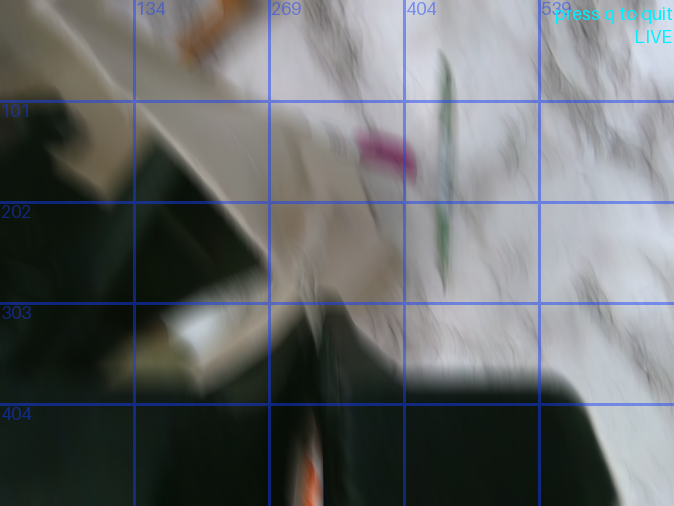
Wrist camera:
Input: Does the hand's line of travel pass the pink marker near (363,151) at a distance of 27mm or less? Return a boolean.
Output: false
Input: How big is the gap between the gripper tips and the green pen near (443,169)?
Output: Distance is 151mm.
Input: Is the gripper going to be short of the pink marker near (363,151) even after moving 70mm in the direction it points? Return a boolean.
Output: true
